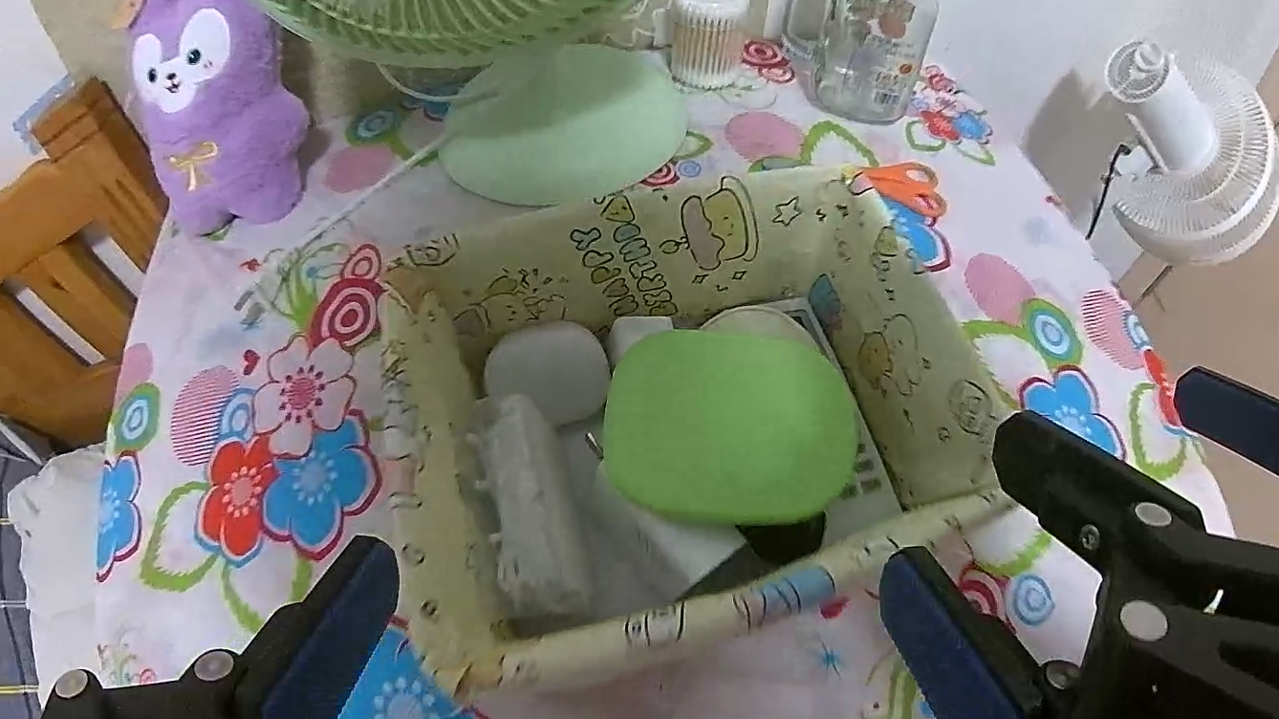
Question: Express the location of the purple plush relative to the camera as a 3D vector in centimeters, with the axes being x forward, y left, z up.
Answer: (26.8, 26.9, 18.8)

